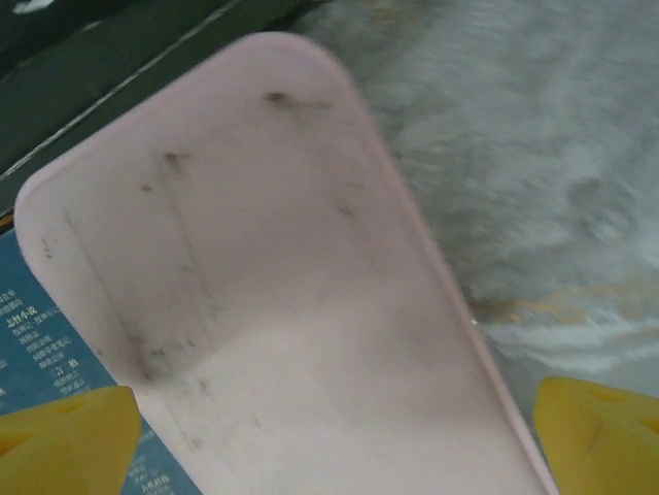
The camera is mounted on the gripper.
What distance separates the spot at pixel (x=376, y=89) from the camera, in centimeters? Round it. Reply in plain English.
In camera coordinates, the spot at pixel (x=376, y=89) has a depth of 11 centimeters.
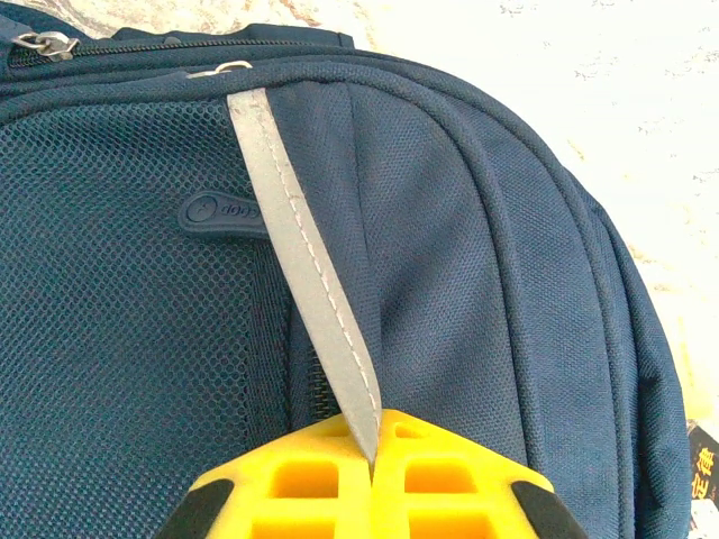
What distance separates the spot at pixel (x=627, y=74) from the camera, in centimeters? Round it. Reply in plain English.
In camera coordinates, the spot at pixel (x=627, y=74) has a depth of 49 centimeters.
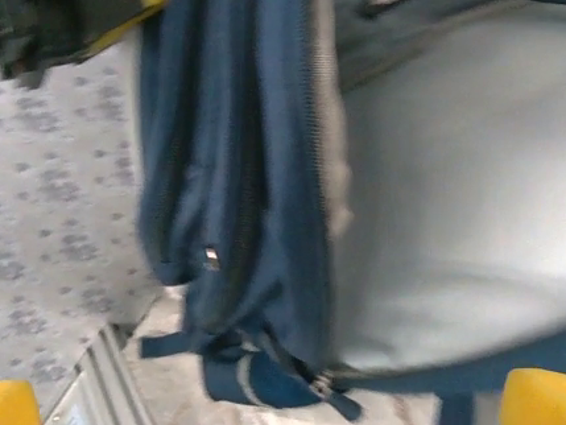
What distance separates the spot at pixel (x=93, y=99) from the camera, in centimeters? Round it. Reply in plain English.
In camera coordinates, the spot at pixel (x=93, y=99) has a depth of 57 centimeters.
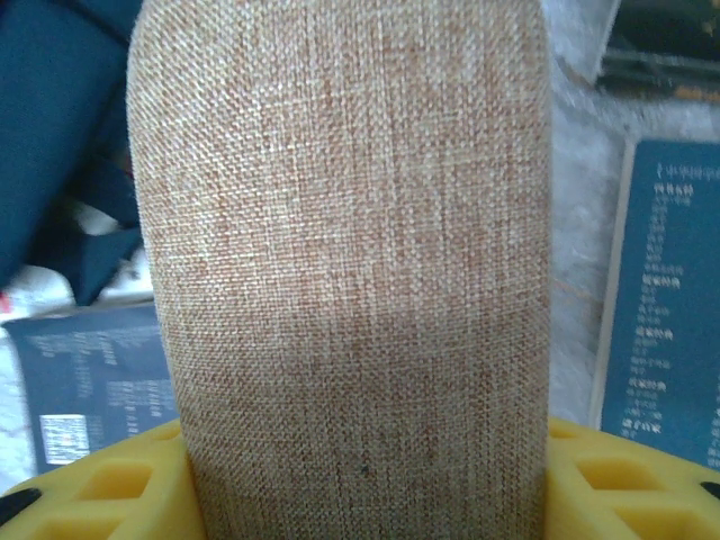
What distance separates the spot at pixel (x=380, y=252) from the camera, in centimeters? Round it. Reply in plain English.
In camera coordinates, the spot at pixel (x=380, y=252) has a depth of 6 centimeters.
